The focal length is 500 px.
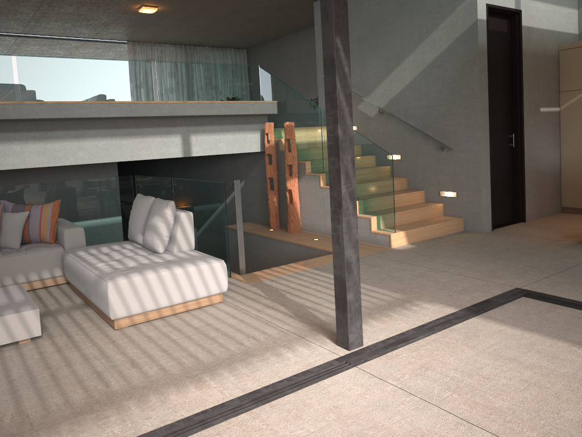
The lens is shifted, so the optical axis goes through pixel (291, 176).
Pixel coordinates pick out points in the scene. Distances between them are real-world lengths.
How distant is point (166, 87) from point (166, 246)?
2.98m

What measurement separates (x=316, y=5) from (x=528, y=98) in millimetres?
3957

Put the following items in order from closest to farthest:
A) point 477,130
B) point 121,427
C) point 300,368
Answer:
point 121,427 → point 300,368 → point 477,130

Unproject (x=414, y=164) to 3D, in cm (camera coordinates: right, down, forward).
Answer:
(183, -17, 747)

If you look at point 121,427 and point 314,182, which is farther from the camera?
point 314,182

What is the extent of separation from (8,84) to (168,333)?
387 centimetres

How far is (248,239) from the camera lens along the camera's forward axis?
7735mm

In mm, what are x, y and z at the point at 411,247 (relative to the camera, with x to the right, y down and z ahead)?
(1438, 855, 6009)

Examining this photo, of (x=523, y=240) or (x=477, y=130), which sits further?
(x=477, y=130)

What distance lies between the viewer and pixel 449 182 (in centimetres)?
698

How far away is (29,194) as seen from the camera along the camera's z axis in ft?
21.3

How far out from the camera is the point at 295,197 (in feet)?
24.1

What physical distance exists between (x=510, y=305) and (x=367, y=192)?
272cm

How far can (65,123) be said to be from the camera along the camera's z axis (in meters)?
6.26

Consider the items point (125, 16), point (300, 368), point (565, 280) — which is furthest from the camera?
point (125, 16)

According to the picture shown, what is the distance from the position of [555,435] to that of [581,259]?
3.34 m

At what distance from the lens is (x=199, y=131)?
7325mm

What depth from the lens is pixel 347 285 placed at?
3.20 m

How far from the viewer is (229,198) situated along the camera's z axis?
9.28 m

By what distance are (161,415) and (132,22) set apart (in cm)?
1086

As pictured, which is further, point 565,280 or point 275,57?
point 275,57

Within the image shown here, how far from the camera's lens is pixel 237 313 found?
406 centimetres

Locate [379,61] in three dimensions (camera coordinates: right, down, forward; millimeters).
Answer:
(1389, -1795, 7842)
